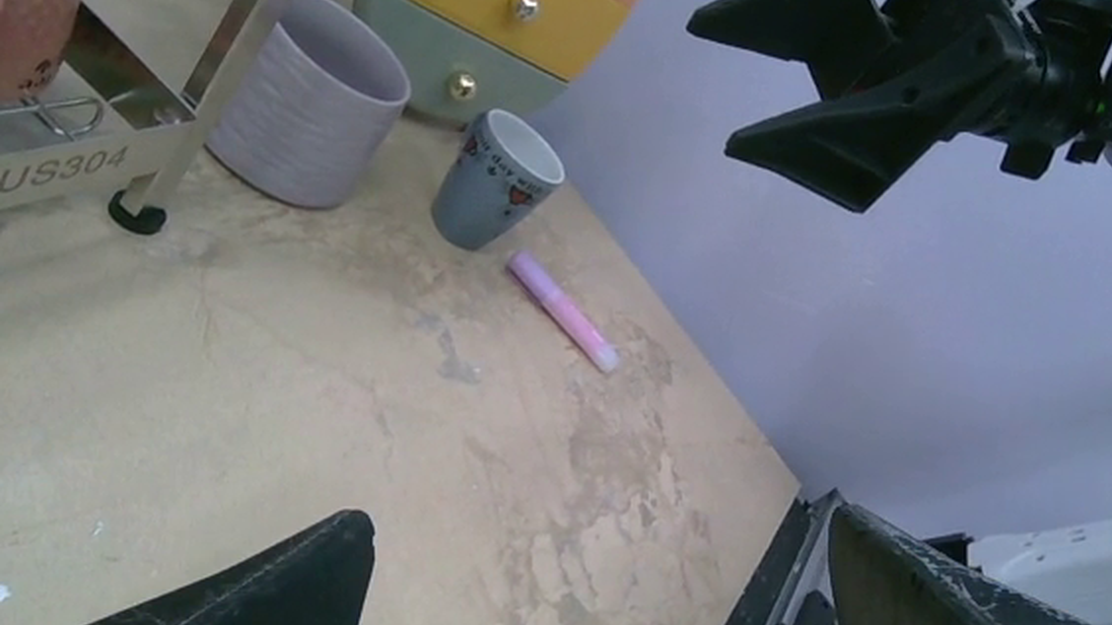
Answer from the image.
(1) If the image were flipped so that left becomes right, which side of the grey cup at (318, 103) would the mug at (32, 34) be on, right or left? Return JSON.
Solution: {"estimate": "right"}
(2) Starting at the grey-blue cup at (505, 170) in the picture, which horizontal direction leads toward the grey cup at (318, 103), left or right? Return JSON.
Solution: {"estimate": "left"}
(3) Pulled directly away from the camera, would the mug at (32, 34) lead the way ahead of the grey-blue cup at (505, 170)? Return JSON.
Solution: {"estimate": "no"}
(4) Which way, left or right in the image, would the grey-blue cup at (505, 170) be shoved if the mug at (32, 34) were pushed straight into it? Return JSON.
Solution: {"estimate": "right"}
